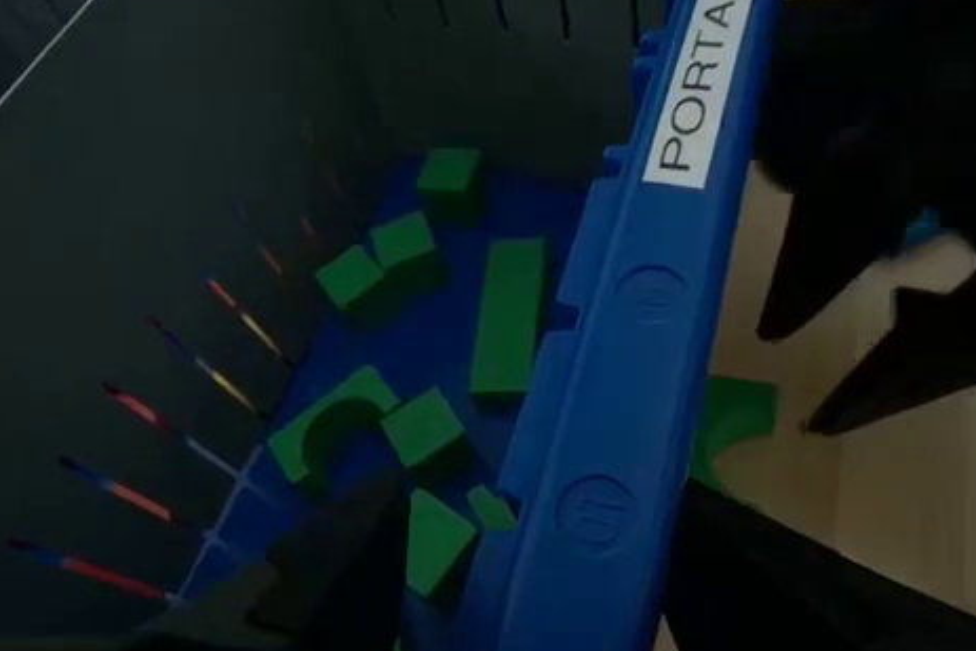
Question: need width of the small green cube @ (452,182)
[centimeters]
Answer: Around 3.1 centimeters.

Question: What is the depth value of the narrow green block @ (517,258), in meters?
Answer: Around 0.300 meters.

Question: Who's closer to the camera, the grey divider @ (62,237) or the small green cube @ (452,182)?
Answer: The grey divider.

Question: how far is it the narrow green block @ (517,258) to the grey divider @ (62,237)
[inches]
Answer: Around 6.8 inches.

